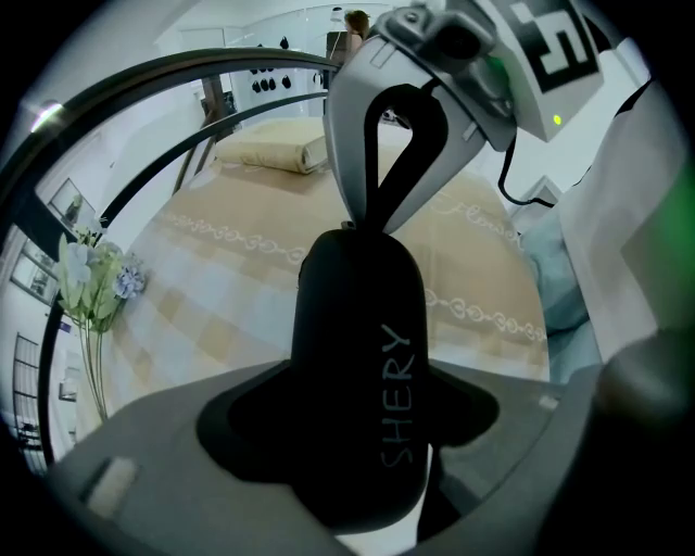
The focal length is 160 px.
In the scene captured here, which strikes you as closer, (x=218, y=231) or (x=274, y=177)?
(x=218, y=231)

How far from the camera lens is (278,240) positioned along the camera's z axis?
0.478ft

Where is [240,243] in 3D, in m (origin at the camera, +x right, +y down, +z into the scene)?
(-0.107, -0.037, 0.142)

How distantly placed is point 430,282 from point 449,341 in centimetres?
5.1

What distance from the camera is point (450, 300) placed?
0.13 meters

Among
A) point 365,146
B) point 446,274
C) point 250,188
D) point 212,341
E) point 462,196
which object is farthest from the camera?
point 462,196

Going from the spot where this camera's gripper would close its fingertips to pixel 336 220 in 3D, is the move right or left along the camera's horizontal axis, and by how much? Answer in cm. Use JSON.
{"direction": "left", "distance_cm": 2.1}

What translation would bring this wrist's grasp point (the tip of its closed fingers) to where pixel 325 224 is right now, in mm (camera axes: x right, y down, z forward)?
(-32, -110, 48)

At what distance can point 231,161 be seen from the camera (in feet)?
0.71

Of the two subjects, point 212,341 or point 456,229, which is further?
point 456,229

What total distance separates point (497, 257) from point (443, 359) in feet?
0.48

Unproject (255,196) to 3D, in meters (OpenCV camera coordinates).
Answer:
(-0.119, -0.108, 0.178)

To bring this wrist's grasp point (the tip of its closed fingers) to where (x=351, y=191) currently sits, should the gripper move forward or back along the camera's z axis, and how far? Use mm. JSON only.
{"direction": "back", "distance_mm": 26}

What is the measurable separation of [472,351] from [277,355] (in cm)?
14.9

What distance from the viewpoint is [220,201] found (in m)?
0.17

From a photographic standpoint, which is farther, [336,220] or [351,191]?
[336,220]

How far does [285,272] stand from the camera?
0.428 feet

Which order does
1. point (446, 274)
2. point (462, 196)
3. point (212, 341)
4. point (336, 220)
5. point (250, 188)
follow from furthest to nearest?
point (462, 196) > point (250, 188) > point (336, 220) > point (446, 274) > point (212, 341)

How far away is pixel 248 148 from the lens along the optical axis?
187mm

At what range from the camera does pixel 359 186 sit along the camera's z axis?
0.08 m

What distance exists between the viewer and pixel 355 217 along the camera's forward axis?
0.312ft

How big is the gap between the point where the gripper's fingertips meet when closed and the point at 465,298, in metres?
0.10

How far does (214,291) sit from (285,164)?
19.0 cm

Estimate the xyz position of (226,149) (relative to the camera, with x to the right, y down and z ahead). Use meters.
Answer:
(-0.213, -0.229, 0.197)

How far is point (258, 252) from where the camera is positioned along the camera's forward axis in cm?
13.9

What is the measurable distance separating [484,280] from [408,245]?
0.09 metres

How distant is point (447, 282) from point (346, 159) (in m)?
0.13
